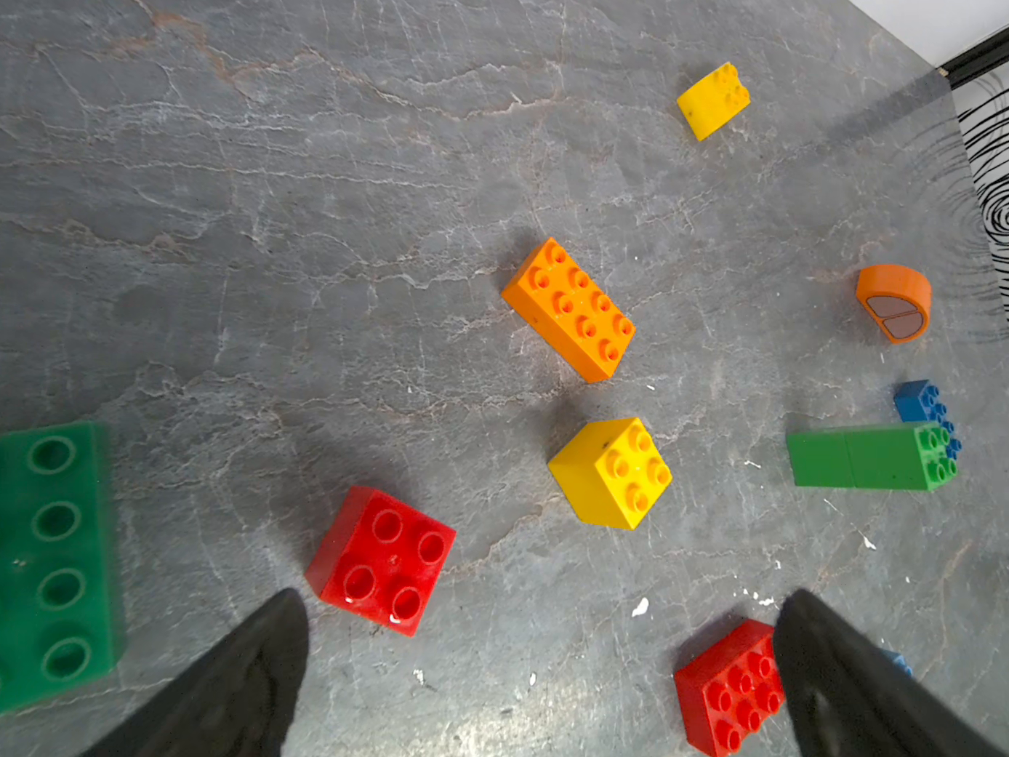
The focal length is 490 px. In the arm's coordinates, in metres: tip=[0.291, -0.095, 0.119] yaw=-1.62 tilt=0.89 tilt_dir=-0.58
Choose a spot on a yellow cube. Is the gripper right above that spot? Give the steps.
Yellow cube: pixel (610, 473)
Spot straight below the gripper: (427, 556)
Gap right in the image ≈ 0.077 m
Gap up in the image ≈ 0.024 m
Image right, in the arm's axes = (cos(yaw), sin(yaw)) = (cos(-1.62), sin(-1.62)) = (-0.049, -0.999)
Image up, in the arm's axes = (-sin(yaw), cos(yaw)) = (0.999, -0.049)
Move = gap right × image right + gap up × image up = 0.077 × (-0.049, -0.999) + 0.024 × (0.999, -0.049) = (0.020, -0.078) m
New position = tip + move = (0.291, -0.095) + (0.020, -0.078) = (0.311, -0.173) m
Distance to move = √(0.020² + (-0.078)²) = 0.081 m
Lined up (within 0.02 m)? 0.081 ≥ 0.02, so no
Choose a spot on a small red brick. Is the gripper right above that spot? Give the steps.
Small red brick: pixel (380, 560)
Spot straight below the gripper: (427, 556)
Gap right in the image ≈ -0.014 m
Gap up in the image ≈ 0.000 m
Image right, in the arm's axes = (cos(yaw), sin(yaw)) = (cos(-1.62), sin(-1.62)) = (-0.049, -0.999)
Image up, in the arm's axes = (-sin(yaw), cos(yaw)) = (0.999, -0.049)
Move = gap right × image right + gap up × image up = -0.014 × (-0.049, -0.999) + 0.000 × (0.999, -0.049) = (0.001, 0.014) m
New position = tip + move = (0.291, -0.095) + (0.001, 0.014) = (0.292, -0.081) m
Distance to move = √(0.001² + 0.014²) = 0.014 m
Lined up (within 0.02 m)? 0.014 < 0.02, so yes
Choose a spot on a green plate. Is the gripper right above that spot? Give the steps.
Green plate: pixel (23, 567)
Spot straight below the gripper: (427, 556)
Gap right in the image ≈ -0.097 m
Gap up in the image ≈ 0.003 m
Image right, in the arm's axes = (cos(yaw), sin(yaw)) = (cos(-1.62), sin(-1.62)) = (-0.049, -0.999)
Image up, in the arm's axes = (-sin(yaw), cos(yaw)) = (0.999, -0.049)
Move = gap right × image right + gap up × image up = -0.097 × (-0.049, -0.999) + 0.003 × (0.999, -0.049) = (0.008, 0.097) m
New position = tip + move = (0.291, -0.095) + (0.008, 0.097) = (0.299, 0.002) m
Distance to move = √(0.008² + 0.097²) = 0.097 m
Lined up (within 0.02 m)? 0.097 ≥ 0.02, so no
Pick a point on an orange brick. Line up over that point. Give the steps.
Orange brick: pixel (569, 307)
Spot straight below the gripper: (427, 556)
Gap right in the image ≈ 0.069 m
Gap up in the image ≈ 0.094 m
Image right, in the arm's axes = (cos(yaw), sin(yaw)) = (cos(-1.62), sin(-1.62)) = (-0.049, -0.999)
Image up, in the arm's axes = (-sin(yaw), cos(yaw)) = (0.999, -0.049)
Move = gap right × image right + gap up × image up = 0.069 × (-0.049, -0.999) + 0.094 × (0.999, -0.049) = (0.091, -0.074) m
New position = tip + move = (0.291, -0.095) + (0.091, -0.074) = (0.382, -0.169) m
Distance to move = √(0.091² + (-0.074)²) = 0.117 m
Already lined up (within 0.02 m)? 0.117 ≥ 0.02, so no
